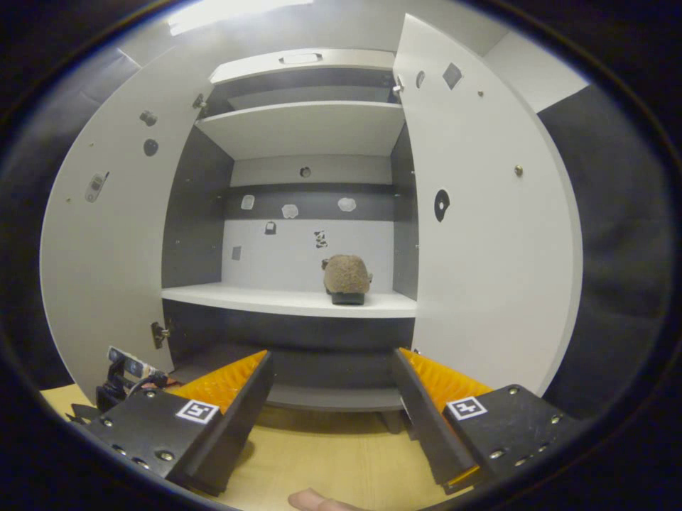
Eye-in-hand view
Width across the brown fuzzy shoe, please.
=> 7.8 cm
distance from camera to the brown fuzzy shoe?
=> 35.5 cm
